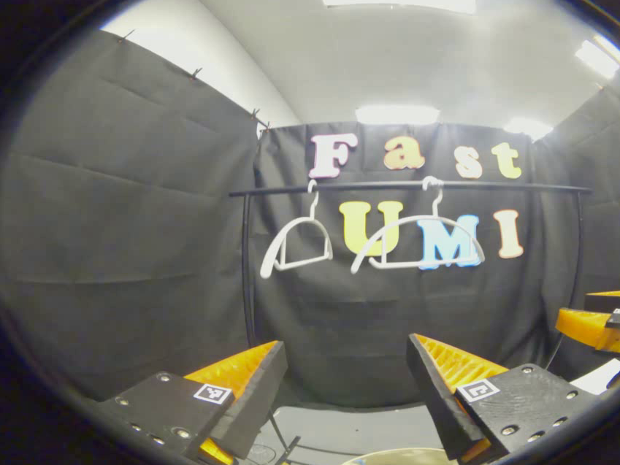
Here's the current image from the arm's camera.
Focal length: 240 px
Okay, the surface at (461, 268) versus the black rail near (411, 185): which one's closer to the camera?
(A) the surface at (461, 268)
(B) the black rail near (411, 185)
B
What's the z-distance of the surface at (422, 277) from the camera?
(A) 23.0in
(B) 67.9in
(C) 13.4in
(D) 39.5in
D
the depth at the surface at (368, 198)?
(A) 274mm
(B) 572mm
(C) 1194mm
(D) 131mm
C
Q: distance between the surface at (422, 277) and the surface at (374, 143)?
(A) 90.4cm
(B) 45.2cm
A
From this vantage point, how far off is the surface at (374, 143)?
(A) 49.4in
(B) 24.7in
A
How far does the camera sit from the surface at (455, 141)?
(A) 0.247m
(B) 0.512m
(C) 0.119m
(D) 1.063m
D
